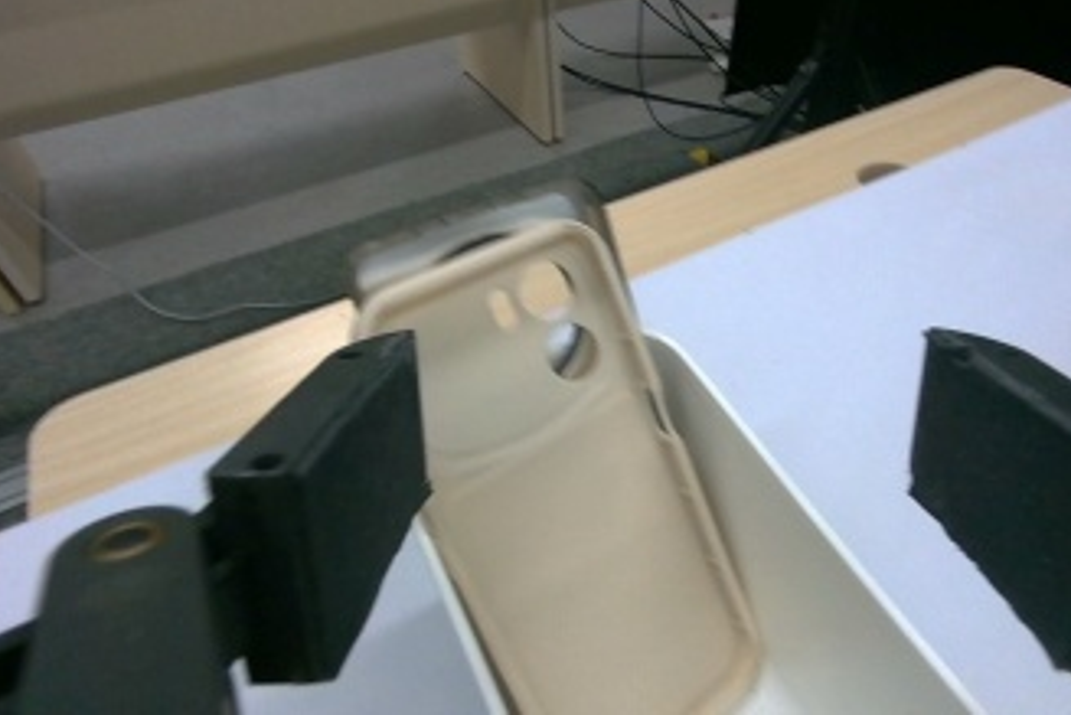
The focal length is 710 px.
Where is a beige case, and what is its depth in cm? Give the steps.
Pixel: (569, 520)
Edges: (436, 543), (682, 448)
Size in pixels = sqrt((682 - 436)^2 + (543 - 448)^2) = 264 px
Real size ≈ 8.2 cm
Depth = focal length * real size / size in pixels = 710 * 8.2 / 264 = 22.1 cm
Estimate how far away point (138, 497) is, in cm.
31.1
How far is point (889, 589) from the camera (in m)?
0.269
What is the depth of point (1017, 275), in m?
0.403
